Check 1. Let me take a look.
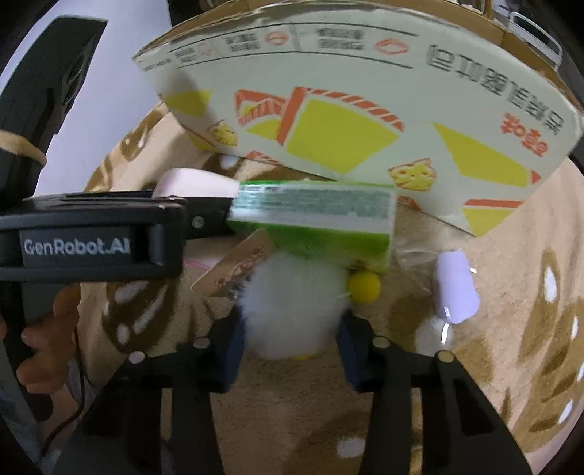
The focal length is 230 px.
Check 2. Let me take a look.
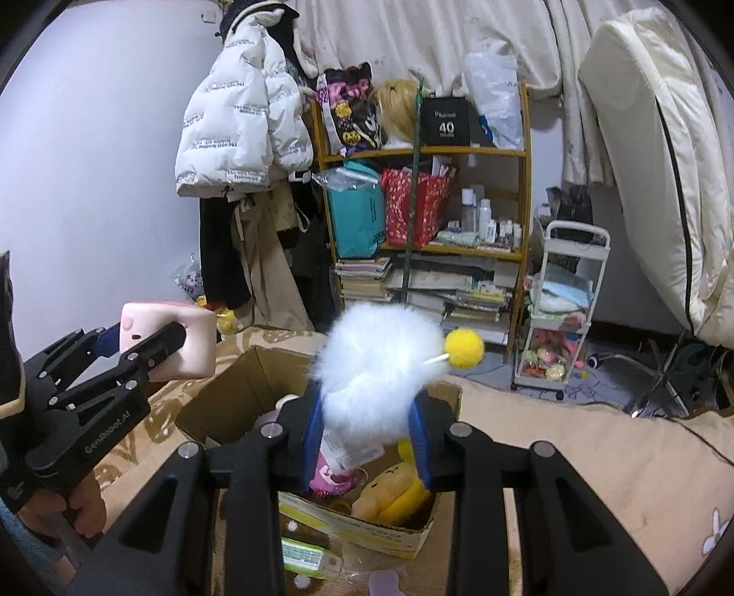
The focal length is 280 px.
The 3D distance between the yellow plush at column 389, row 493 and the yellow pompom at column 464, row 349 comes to 0.153 meters.
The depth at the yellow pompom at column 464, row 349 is 0.099 meters.
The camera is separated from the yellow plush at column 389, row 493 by 0.181 meters.
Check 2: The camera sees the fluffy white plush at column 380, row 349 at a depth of 0.096 meters.
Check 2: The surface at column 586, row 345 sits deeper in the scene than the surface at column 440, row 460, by 0.857 meters.
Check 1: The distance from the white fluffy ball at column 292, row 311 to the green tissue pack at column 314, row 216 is 0.047 meters.
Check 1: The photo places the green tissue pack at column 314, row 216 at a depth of 0.079 meters.
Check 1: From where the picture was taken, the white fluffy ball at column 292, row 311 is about 0.100 meters away.
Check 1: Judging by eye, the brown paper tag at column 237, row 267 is 0.095 meters from the camera.
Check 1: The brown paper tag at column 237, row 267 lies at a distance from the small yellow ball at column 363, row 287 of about 0.057 meters.
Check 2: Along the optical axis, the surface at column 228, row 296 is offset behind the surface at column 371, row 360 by 0.922 meters.
